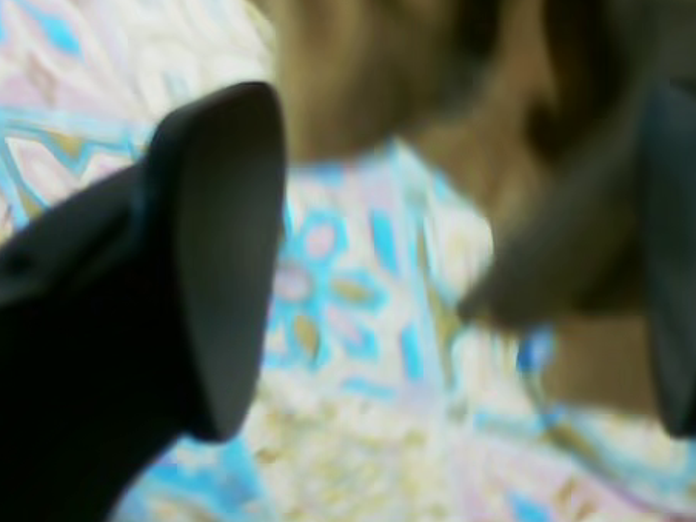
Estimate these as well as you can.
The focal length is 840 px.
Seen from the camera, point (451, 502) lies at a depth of 29.7 cm.
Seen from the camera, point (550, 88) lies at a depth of 16.4 cm.
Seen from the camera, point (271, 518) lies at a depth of 37.2 cm.
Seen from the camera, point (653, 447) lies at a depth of 23.0 cm.
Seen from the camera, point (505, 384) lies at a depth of 25.1 cm.
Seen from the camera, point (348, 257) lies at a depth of 25.9 cm.
